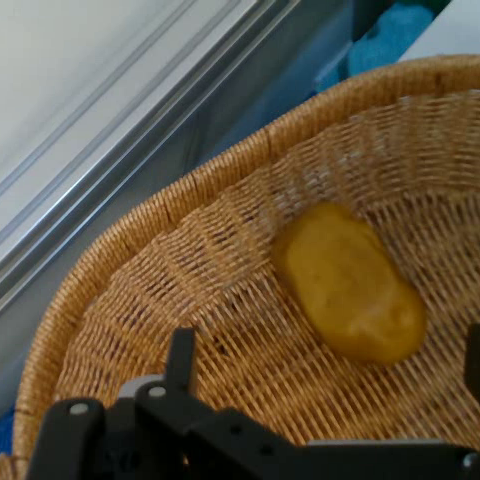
- With x increasing rightward, is the step dx from the yellow-brown potato to the image centre positive?
- no
- Moving sideways, through which edge could the yellow-brown potato leave the frame after the shorter trip: left or right?
- right
